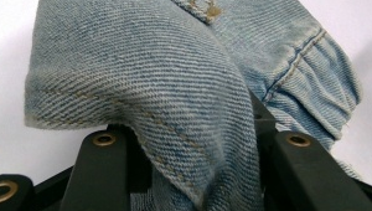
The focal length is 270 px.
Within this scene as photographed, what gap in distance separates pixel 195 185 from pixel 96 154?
0.028 metres

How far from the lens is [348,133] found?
0.741 ft

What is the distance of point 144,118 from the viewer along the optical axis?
0.228ft

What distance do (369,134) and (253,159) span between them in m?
0.206

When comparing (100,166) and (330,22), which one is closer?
(100,166)

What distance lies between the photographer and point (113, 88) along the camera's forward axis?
0.067 meters

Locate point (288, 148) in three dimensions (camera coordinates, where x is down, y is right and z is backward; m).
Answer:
(0.011, 0.026, -0.072)

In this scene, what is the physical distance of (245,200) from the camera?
3.06 inches

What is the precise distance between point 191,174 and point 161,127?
1.5 centimetres

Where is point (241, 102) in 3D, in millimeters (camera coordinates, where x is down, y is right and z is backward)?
(-1, 16, -79)

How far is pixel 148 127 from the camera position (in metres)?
0.070

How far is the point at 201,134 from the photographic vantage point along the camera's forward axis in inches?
2.88

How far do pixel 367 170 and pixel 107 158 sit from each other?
217mm

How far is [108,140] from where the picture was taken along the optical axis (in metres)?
0.075

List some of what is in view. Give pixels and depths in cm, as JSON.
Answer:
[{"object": "faded denim", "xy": [151, 87], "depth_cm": 6.9}]

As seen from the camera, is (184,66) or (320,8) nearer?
(184,66)

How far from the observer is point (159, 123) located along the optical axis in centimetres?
7.0

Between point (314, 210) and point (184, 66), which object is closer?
point (314, 210)
